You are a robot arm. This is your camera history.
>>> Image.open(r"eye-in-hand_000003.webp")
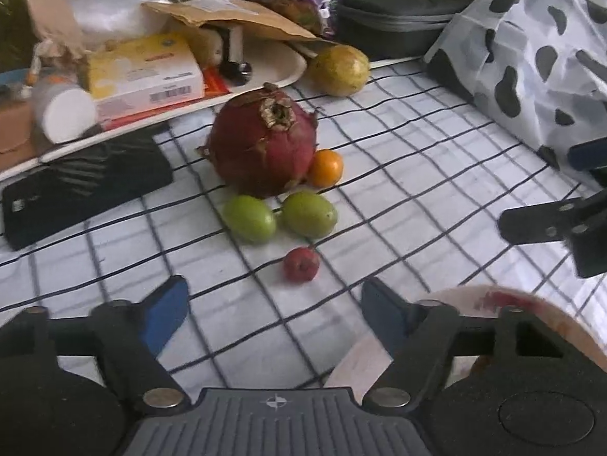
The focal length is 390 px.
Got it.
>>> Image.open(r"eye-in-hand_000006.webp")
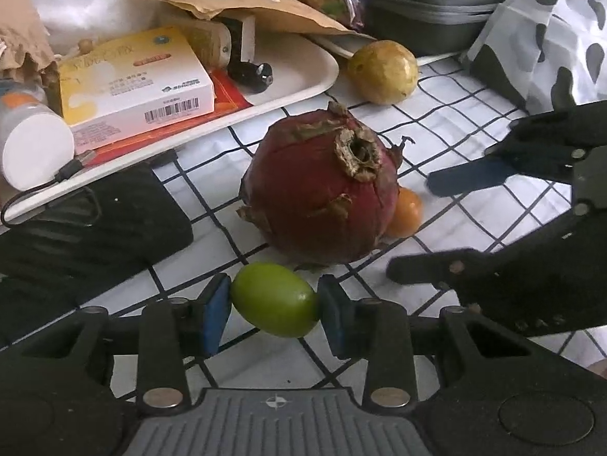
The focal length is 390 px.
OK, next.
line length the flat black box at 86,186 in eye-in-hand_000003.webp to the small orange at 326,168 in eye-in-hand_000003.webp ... 186mm
